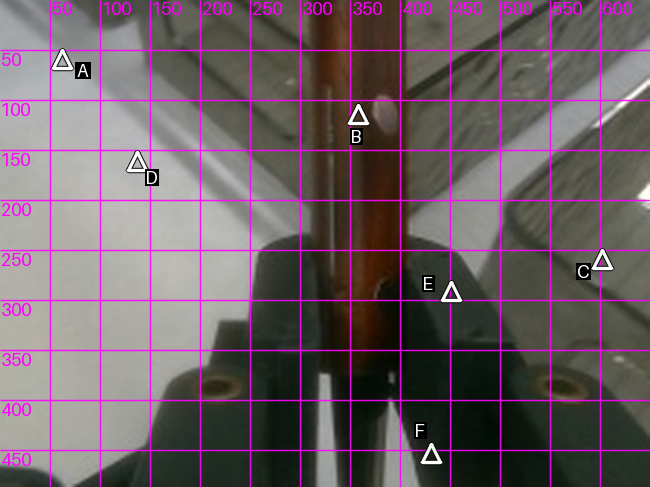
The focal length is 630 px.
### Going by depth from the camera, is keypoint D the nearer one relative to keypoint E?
nope

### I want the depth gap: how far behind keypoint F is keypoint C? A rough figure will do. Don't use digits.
seventeen centimetres

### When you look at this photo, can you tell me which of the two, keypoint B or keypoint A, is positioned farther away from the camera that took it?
keypoint A

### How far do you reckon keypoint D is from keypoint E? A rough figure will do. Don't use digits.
twenty-one centimetres

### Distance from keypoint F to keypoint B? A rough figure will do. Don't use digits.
four centimetres

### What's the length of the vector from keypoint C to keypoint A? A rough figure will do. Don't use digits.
twenty-six centimetres

